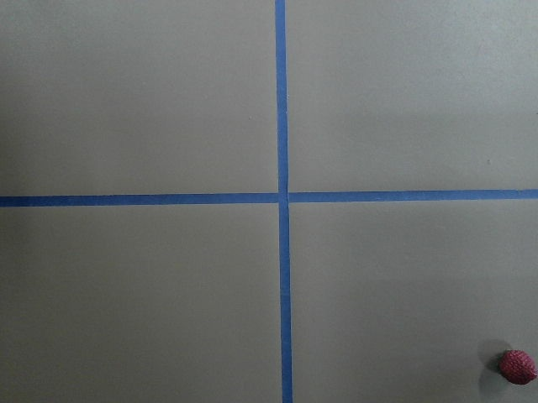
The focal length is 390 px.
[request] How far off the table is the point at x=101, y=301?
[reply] 0.0 cm.
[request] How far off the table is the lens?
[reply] 38.0 cm.
